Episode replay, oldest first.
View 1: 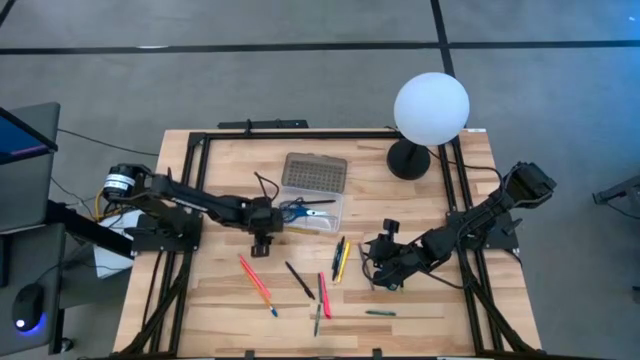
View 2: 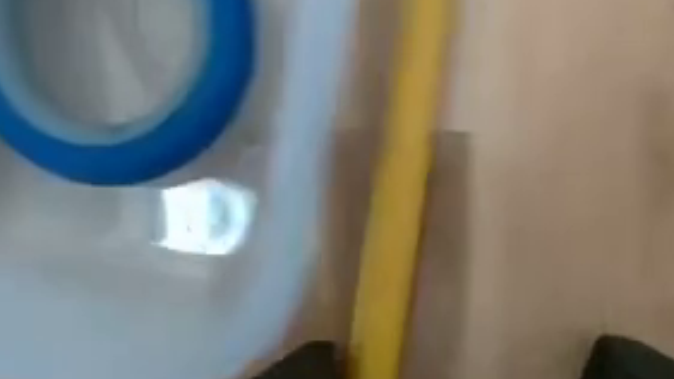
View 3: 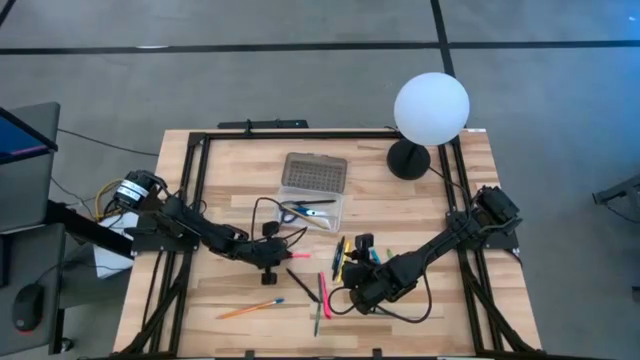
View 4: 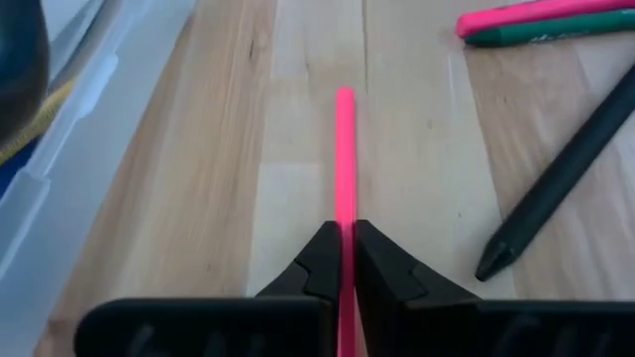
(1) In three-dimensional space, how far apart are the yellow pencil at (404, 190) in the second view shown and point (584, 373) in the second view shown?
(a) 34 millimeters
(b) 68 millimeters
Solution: a
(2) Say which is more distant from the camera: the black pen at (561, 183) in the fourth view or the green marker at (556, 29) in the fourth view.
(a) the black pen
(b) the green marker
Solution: b
